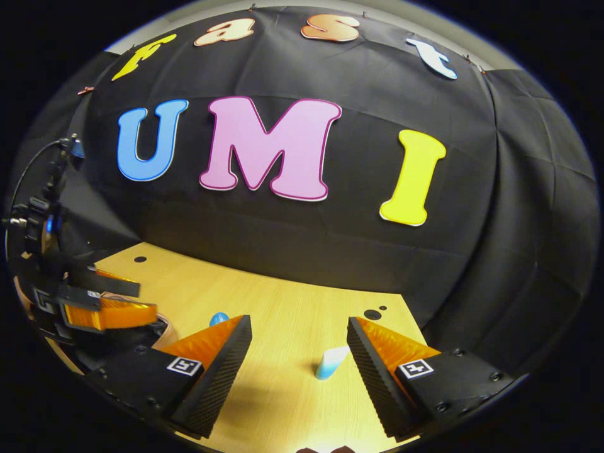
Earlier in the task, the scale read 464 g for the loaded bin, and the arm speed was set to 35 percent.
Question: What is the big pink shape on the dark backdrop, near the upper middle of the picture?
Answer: It is a letter M.

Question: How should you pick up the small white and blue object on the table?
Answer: Grip its sides gently

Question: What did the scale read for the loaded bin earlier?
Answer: 464 g

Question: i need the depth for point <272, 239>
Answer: 593 mm.

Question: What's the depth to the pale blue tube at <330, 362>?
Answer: 265 mm.

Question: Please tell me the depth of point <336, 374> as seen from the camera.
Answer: 311 mm.

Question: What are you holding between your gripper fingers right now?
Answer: Nothing, the fingers are open

